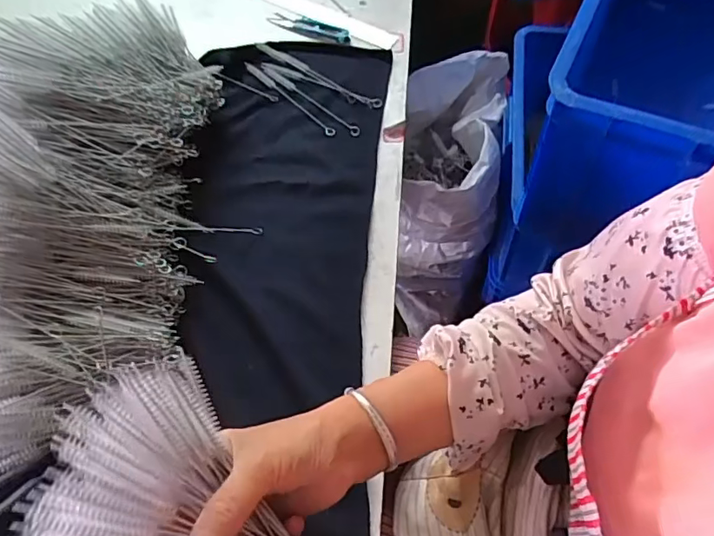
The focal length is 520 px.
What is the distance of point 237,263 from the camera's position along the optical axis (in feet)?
1.732

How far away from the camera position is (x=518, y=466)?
0.423m

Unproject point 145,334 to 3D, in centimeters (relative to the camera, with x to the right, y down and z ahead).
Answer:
(-17.9, 5.8, 45.2)

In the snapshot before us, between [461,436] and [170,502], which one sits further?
[461,436]

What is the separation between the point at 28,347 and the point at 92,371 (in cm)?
4.9

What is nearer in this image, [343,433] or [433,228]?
[343,433]

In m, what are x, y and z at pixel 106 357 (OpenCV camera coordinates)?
(-0.203, 0.075, 0.430)

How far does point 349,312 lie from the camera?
49.5cm

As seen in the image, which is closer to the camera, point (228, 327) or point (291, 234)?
point (228, 327)

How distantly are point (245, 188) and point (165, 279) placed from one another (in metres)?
0.144

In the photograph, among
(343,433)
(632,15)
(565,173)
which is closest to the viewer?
(343,433)

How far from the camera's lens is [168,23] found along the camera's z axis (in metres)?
0.659

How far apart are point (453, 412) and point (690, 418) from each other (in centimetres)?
14.6

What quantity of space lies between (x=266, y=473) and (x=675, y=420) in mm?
211

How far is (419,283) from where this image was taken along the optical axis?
1.124 metres

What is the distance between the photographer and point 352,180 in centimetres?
59.4

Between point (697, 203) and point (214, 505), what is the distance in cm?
30.5

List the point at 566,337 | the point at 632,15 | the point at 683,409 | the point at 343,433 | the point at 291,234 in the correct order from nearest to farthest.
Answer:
the point at 683,409 < the point at 343,433 < the point at 566,337 < the point at 291,234 < the point at 632,15

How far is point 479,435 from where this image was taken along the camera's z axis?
35.0cm

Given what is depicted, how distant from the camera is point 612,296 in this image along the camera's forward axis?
1.072ft

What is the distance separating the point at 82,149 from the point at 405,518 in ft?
1.442

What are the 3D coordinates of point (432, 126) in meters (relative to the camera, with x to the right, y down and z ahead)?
(0.151, -0.274, 1.062)

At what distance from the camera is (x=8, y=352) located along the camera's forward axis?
15.96 inches
